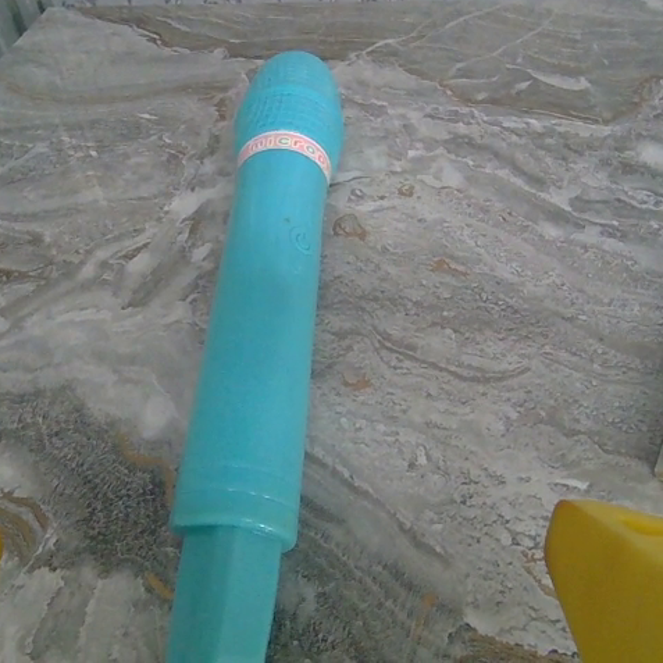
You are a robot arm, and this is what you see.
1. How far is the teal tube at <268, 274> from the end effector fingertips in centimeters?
Approximately 9 centimeters
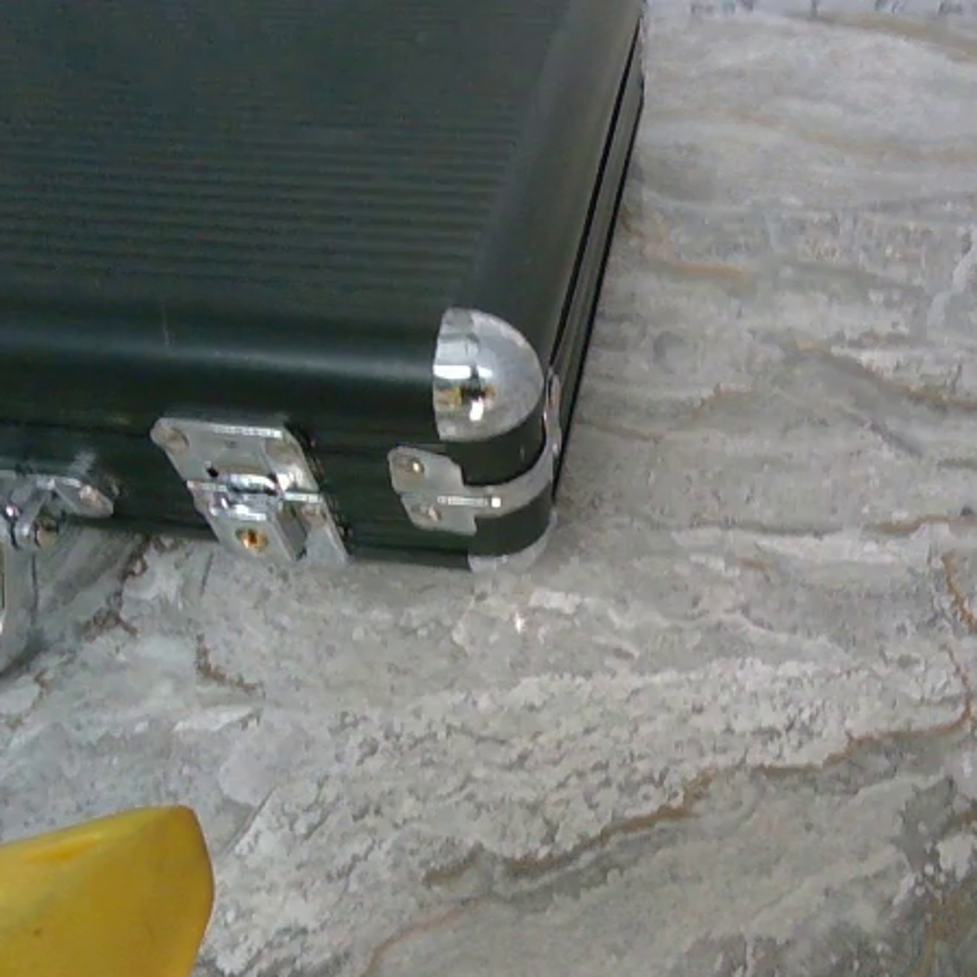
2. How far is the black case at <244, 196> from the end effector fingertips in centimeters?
Approximately 14 centimeters
